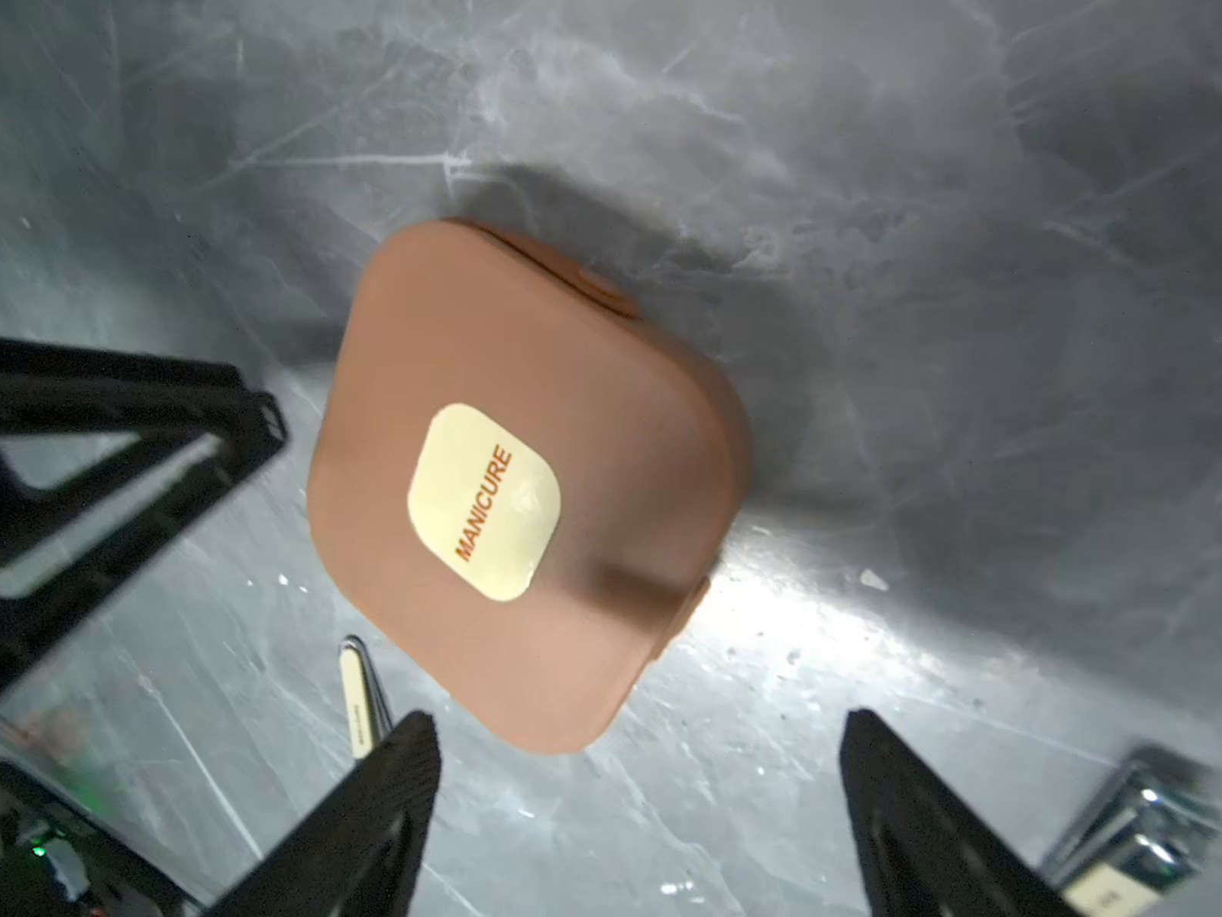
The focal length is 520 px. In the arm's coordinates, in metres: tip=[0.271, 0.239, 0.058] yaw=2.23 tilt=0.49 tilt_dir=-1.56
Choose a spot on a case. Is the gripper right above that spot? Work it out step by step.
Case: at (525, 475)
Spot straight below the gripper: (663, 663)
Gap right in the image: about -0.029 m
Gap up in the image: about 0.041 m
Image right, in the arm's axes = (cos(yaw), sin(yaw)) = (cos(2.23), sin(2.23)) = (-0.612, 0.790)
Image up, in the arm's axes = (-sin(yaw), cos(yaw)) = (-0.790, -0.612)
Move = gap right * image right + gap up * image up = -0.029 * (-0.612, 0.790) + 0.041 * (-0.790, -0.612) = (-0.015, -0.048) m
Goal = tip + move = (0.271, 0.239) + (-0.015, -0.048) = (0.256, 0.191) m
Length of the move = sqrt((-0.015)^2 + (-0.048)^2) = 0.050 m
Lined up (within 0.02 m)? 0.050 >= 0.02, so no
